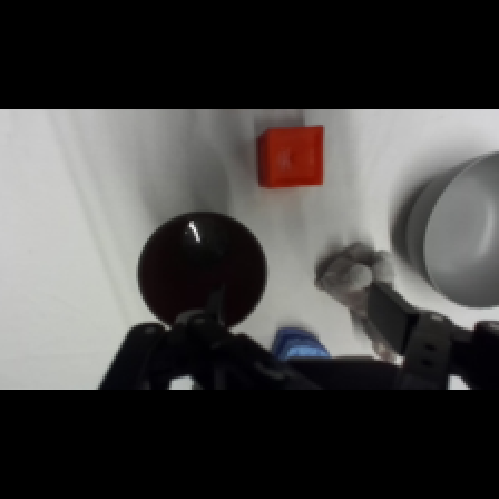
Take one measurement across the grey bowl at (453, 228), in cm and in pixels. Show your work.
Real size: about 15.1 cm
Edges: (453, 170), (453, 299)
Size in pixels = 299 - 170 = 129 px
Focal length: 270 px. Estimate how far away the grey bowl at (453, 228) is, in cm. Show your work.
Distance from the camera = focal length * real size / size in pixels = 270 * 15.1 / 129 = 31.6 cm
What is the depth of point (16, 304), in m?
0.31
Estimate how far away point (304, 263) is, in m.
0.34
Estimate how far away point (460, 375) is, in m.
0.11
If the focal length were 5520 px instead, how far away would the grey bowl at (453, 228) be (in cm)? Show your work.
Distance from the camera = focal length * real size / size in pixels = 5520 * 15.1 / 129 = 646.1 cm
